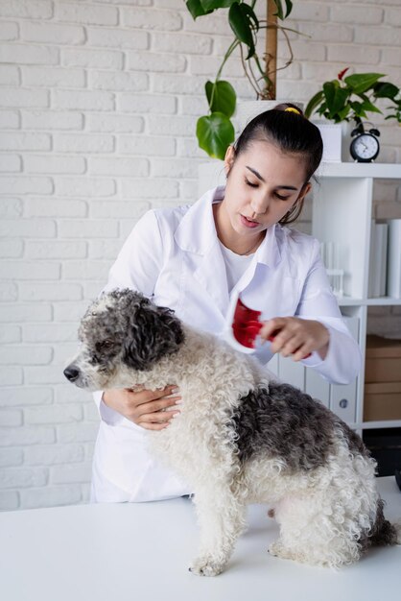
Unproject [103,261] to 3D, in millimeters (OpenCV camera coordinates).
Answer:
(-397, -158, 2518)

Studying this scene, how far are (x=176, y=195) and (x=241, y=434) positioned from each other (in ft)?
5.46

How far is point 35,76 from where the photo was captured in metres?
2.36

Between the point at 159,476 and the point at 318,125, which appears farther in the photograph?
the point at 318,125

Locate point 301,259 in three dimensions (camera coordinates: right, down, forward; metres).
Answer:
(0.24, -0.10, 1.49)

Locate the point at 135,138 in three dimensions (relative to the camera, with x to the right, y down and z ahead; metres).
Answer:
(-0.26, -0.65, 2.47)

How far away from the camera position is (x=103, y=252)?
251 centimetres

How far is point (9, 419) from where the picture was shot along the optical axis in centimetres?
253

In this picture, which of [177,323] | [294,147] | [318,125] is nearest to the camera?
[177,323]

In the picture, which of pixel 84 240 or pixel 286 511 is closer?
pixel 286 511

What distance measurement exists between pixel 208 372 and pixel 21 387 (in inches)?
65.3

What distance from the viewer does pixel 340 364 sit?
127cm

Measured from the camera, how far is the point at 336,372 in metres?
1.30

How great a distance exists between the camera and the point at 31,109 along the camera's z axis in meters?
2.38

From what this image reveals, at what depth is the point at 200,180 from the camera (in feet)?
8.00

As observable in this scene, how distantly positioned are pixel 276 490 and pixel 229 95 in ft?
5.34

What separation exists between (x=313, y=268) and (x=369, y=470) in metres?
0.56

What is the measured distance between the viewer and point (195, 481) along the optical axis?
1054 mm

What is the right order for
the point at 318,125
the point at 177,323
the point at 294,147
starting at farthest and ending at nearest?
the point at 318,125 > the point at 294,147 > the point at 177,323

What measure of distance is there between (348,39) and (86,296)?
1539 millimetres

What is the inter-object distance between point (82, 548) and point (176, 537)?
17 centimetres

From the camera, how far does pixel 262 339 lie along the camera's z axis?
41.1 inches

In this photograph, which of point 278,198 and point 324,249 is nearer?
point 278,198
